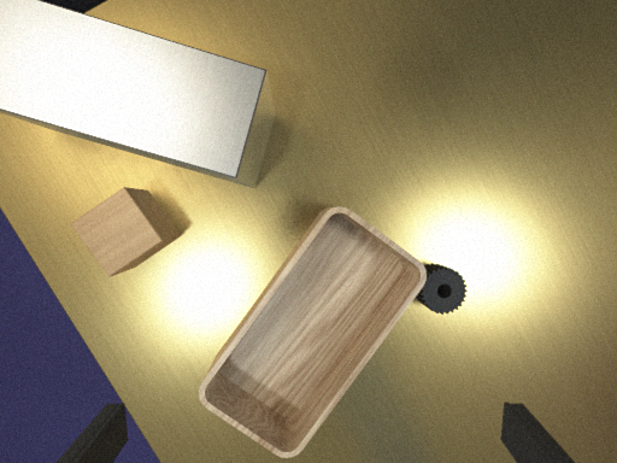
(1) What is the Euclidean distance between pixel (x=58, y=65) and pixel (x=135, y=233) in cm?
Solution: 10.0 centimeters
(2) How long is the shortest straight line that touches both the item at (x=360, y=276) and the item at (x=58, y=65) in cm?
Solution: 5.0 centimeters
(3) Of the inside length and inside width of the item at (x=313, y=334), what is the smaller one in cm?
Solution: 7.2 centimeters
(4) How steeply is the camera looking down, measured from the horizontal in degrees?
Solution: 86 deg
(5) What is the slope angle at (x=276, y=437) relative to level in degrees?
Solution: 90 deg
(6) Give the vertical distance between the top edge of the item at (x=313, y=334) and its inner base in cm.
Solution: 4.3 centimeters
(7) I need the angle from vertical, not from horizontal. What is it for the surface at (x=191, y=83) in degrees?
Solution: 90 deg
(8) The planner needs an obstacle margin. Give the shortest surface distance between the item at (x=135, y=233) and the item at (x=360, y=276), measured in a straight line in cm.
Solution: 7.3 centimeters
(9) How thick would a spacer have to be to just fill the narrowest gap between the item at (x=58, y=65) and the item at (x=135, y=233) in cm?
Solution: 2.3 centimeters
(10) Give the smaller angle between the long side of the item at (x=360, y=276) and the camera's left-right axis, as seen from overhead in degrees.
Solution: 54 deg
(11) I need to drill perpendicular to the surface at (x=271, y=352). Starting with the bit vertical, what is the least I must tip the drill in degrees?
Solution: 0 deg
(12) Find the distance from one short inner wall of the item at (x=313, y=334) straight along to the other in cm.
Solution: 15.0 centimeters
